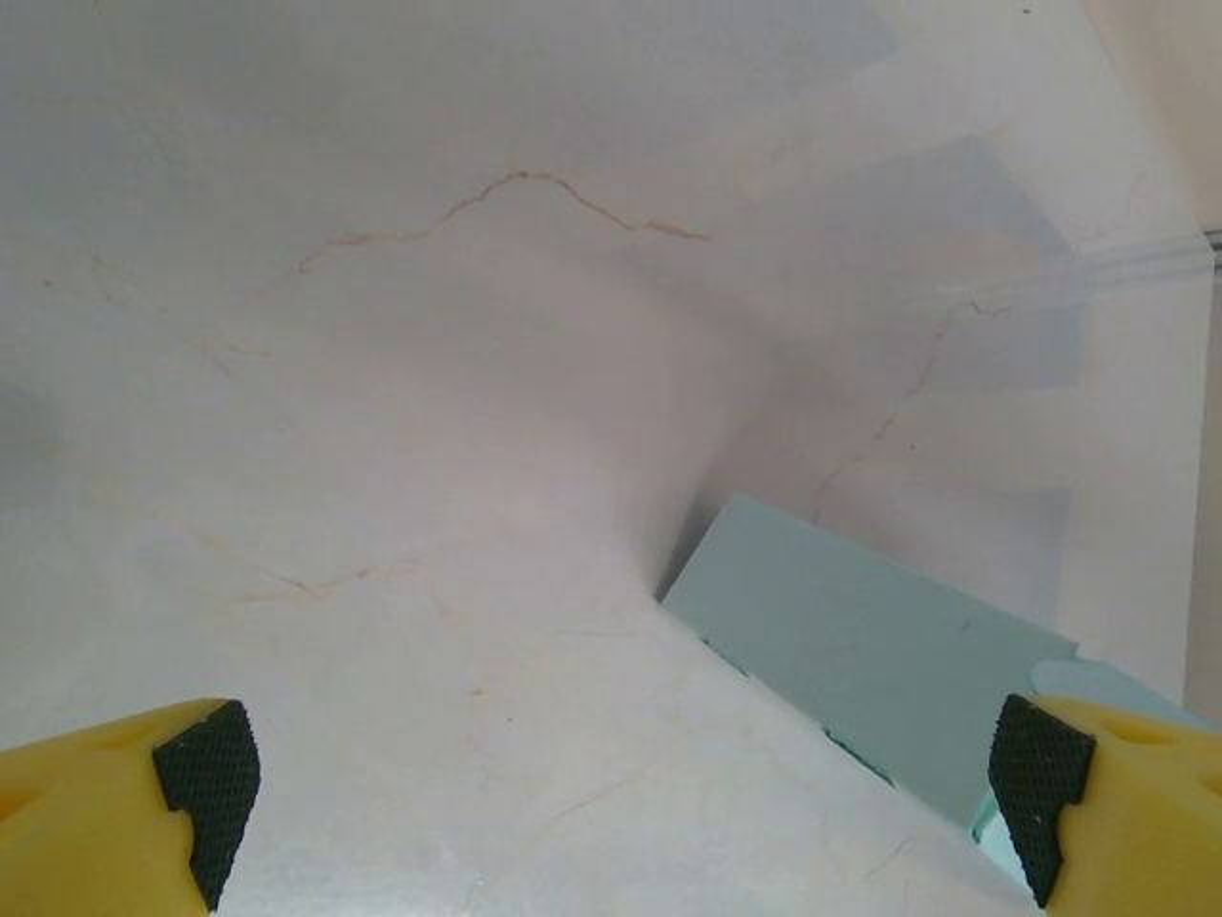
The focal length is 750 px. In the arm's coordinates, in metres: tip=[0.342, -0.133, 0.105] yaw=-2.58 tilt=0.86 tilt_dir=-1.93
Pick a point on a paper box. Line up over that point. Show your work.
Paper box: at (869, 660)
Where the gripper would land: (340, 634)
Offset right in the picture ≈ 0.093 m
Offset up in the picture ≈ -0.010 m
Picture right, in the arm's axes = (cos(yaw), sin(yaw)) = (cos(-2.58), sin(-2.58)) = (-0.846, -0.533)
Picture up, in the arm's axes = (-sin(yaw), cos(yaw)) = (0.533, -0.846)
Move = offset right × picture right + offset up × picture up = 0.093 × (-0.846, -0.533) + (-0.010) × (0.533, -0.846) = (-0.084, -0.041) m
New position = tip + move = (0.342, -0.133) + (-0.084, -0.041) = (0.258, -0.174) m
Length of the move = √((-0.084)² + (-0.041)²) = 0.093 m
Lined up already (within 0.02 m)? 0.093 ≥ 0.02, so no
